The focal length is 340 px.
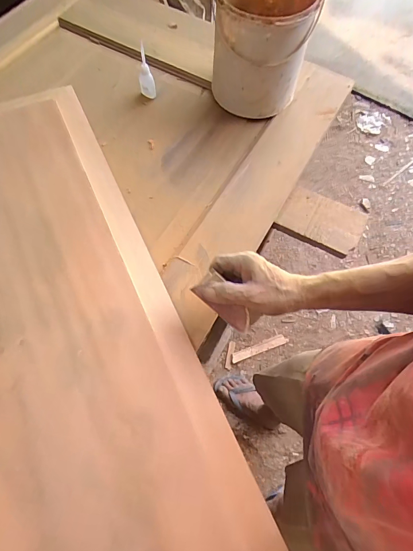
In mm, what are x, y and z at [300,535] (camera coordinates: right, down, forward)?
(151, 416, 541)

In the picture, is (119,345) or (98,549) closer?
(98,549)

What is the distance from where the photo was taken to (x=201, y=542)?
383 millimetres

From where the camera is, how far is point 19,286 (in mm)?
505

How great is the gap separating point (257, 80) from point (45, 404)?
24.61 inches

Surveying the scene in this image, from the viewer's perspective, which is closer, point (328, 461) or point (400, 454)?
point (400, 454)

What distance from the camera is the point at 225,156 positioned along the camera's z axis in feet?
2.19

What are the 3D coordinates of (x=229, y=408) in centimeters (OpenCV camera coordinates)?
(8.1, 46.7, 118.1)

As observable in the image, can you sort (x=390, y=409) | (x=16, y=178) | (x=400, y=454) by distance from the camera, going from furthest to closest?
(x=16, y=178)
(x=390, y=409)
(x=400, y=454)

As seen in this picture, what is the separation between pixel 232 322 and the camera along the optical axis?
0.45 m

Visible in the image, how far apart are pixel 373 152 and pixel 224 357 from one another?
52.43 inches

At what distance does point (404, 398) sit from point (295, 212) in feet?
1.36

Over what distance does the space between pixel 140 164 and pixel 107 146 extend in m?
0.08

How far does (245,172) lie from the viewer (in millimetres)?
624

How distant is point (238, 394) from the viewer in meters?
1.19

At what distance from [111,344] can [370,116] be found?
2033mm

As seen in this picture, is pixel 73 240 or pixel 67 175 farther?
pixel 67 175

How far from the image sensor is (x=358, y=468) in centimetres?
29.0

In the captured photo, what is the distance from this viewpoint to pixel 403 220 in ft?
5.30

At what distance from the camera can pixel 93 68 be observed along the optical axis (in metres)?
0.73

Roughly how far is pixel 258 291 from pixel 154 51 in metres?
0.66

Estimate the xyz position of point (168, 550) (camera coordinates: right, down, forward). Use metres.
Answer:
(-0.043, 0.307, 0.377)

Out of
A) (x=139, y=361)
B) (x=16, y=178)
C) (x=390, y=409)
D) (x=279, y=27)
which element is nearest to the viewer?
(x=390, y=409)
